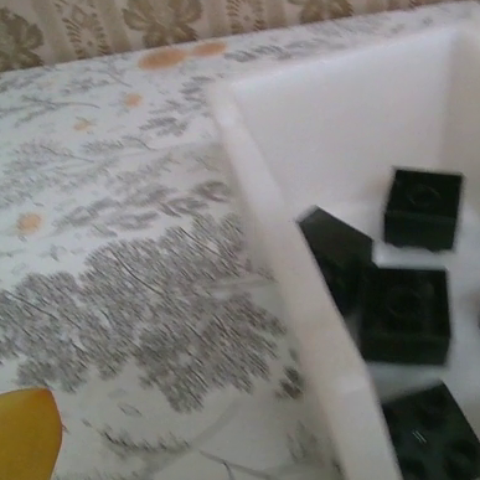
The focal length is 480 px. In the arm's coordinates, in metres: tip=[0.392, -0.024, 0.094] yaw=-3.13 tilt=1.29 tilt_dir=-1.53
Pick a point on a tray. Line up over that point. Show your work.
Tray: at (316, 321)
Spot straight below the gripper: below the image
Gap right in the image ≈ 0.004 m
Gap up in the image ≈ 0.020 m
Image right, in the arm's axes = (cos(yaw), sin(yaw)) = (cos(-3.13), sin(-3.13)) = (-1.000, -0.012)
Image up, in the arm's axes = (-sin(yaw), cos(yaw)) = (0.012, -1.000)
Move = gap right · image right + gap up · image up = 0.004 · (-1.000, -0.012) + 0.020 · (0.012, -1.000) = (-0.004, -0.020) m
New position = tip + move = (0.392, -0.024) + (-0.004, -0.020) = (0.388, -0.044) m
Length of the move = √((-0.004)² + (-0.020)²) = 0.02040 m
Lined up to begin with (within 0.02 m)? 0.02040 ≥ 0.02, so no
